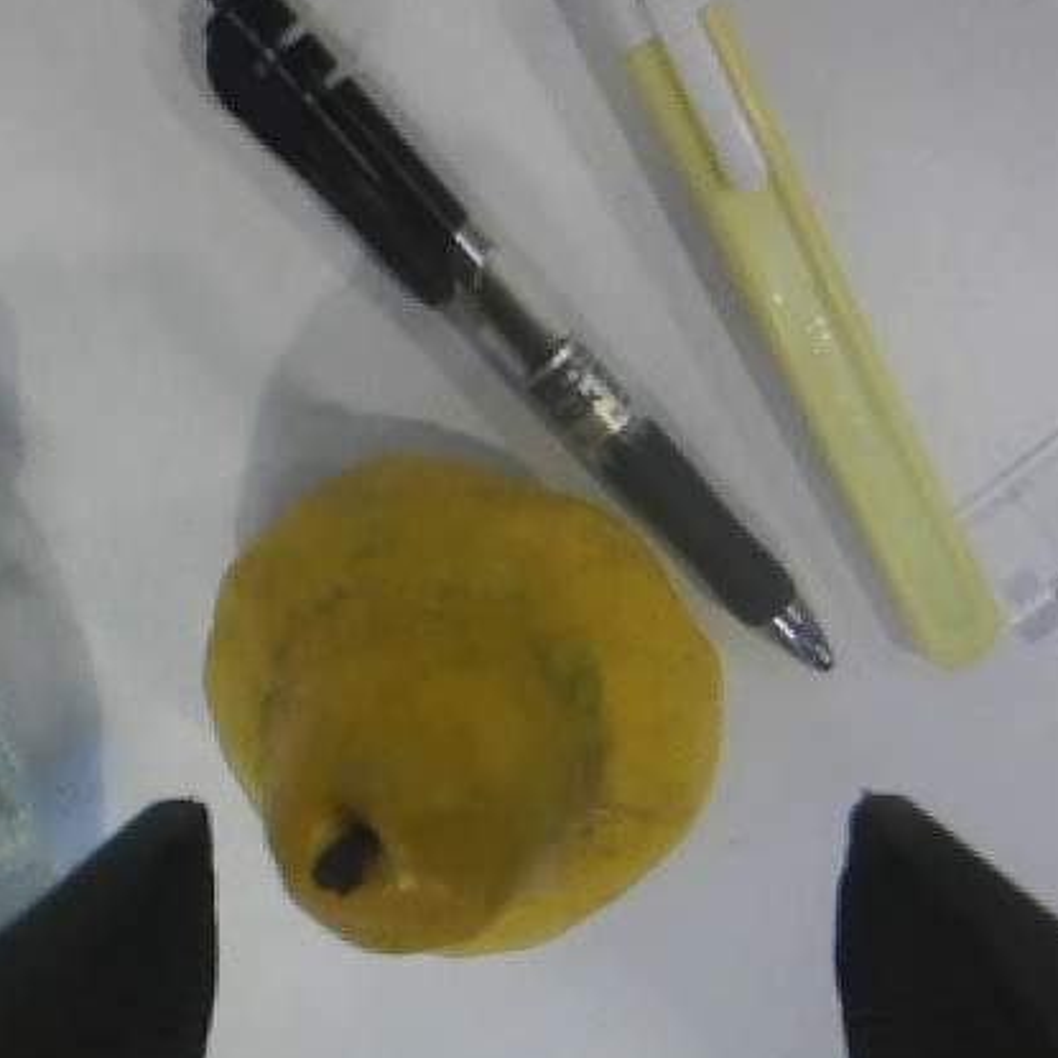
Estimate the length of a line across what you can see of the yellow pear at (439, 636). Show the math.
Real span ≈ 7.1 cm
Edge pixels: (360, 464), (574, 927)
Span in pixels = √((574 − 360)² + (927 − 464)²) = 510 px
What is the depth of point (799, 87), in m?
0.187
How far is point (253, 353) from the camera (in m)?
0.193
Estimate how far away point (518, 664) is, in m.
0.149
